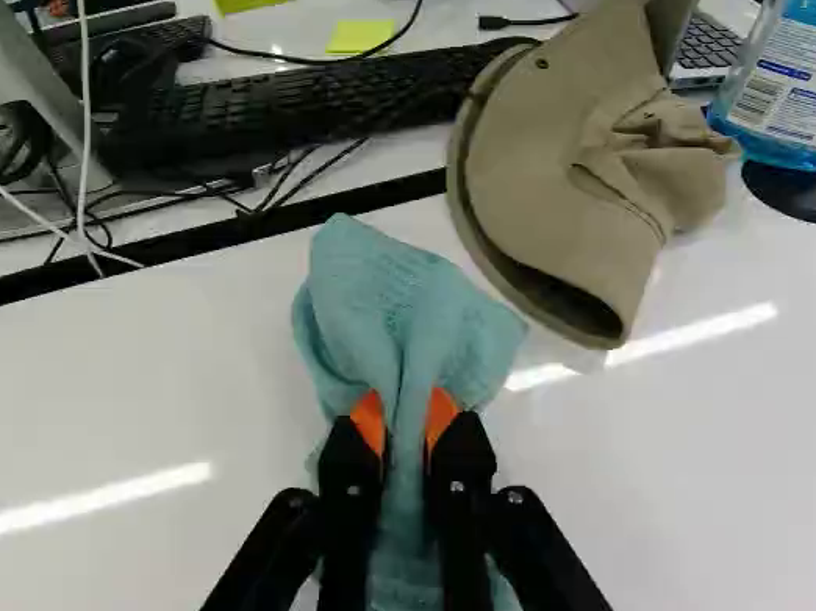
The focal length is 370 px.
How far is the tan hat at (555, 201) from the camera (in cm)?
28.8
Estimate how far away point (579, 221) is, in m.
0.250
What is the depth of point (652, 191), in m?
0.258
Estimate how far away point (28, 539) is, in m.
0.189
